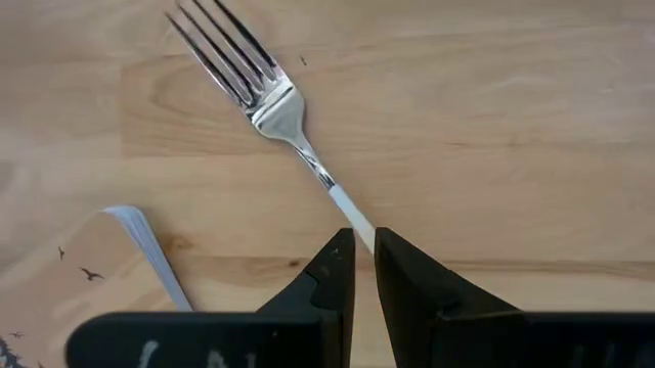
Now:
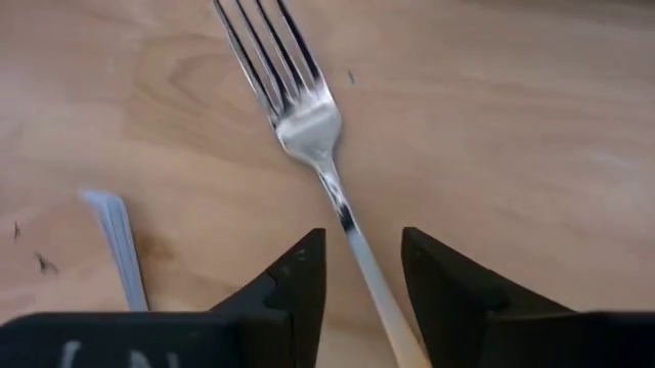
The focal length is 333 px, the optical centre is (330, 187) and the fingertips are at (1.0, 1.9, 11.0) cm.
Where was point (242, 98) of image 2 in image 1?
[217, 101]
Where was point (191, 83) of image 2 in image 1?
[171, 98]
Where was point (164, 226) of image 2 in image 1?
[179, 222]
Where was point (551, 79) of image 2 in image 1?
[468, 23]
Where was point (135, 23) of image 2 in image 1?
[110, 57]
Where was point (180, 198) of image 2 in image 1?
[186, 196]
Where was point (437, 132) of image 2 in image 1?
[385, 90]
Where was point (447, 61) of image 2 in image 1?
[379, 28]
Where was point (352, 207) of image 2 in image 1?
[329, 171]
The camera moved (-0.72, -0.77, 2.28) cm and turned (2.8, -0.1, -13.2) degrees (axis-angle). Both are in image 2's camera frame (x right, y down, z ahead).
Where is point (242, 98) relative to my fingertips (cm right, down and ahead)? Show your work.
Match in image 1: (217, 101)
Lens distortion: small
With the camera's turn undone = (217, 101) rotated by (-2.8, 0.1, 13.2) degrees = (240, 95)
Parallax in y = 95 - 98 = -3 px, too small to triangulate
Depth by eye ~ 12.8 cm
Right of the camera = (x - centre x) * depth / focal length = (242 - 330) * 12.8 / 333 = -3.4 cm
Down from the camera = (y - centre y) * depth / focal length = (98 - 187) * 12.8 / 333 = -3.4 cm
From the fingertips = (right, down, depth) - fingertips = (-3.4, -3.4, 12.8) - (1.0, 1.9, 11.0) = (-4.4, -5.3, 1.8) cm
If I closed now, would that point be between the fingertips? no
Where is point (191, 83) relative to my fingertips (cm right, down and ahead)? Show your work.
Match in image 1: (171, 98)
Lens distortion: small
With the camera's turn undone = (171, 98) rotated by (-2.8, 0.1, 13.2) degrees = (196, 82)
Parallax in x = 196 - 191 = 5 px, too small to triangulate
Depth by eye ~ 13.1 cm
Right of the camera = (x - centre x) * depth / focal length = (191 - 330) * 13.1 / 333 = -5.5 cm
Down from the camera = (y - centre y) * depth / focal length = (83 - 187) * 13.1 / 333 = -4.1 cm
From the fingertips = (right, down, depth) - fingertips = (-5.5, -4.1, 13.1) - (1.0, 1.9, 11.0) = (-6.5, -6.0, 2.1) cm
If I closed now, would that point be between the fingertips? no
